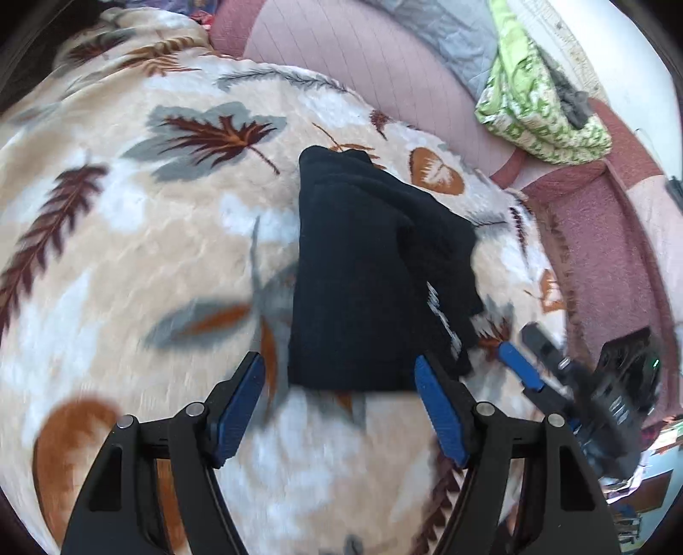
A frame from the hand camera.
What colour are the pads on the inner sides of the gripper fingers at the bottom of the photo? Blue
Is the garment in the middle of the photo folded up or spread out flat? Folded up
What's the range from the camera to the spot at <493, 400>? 9.7 in
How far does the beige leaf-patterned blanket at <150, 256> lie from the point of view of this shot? 5.4 in
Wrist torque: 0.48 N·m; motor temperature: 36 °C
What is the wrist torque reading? 0.48 N·m
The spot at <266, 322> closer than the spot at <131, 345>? no
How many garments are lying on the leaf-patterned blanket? One garment
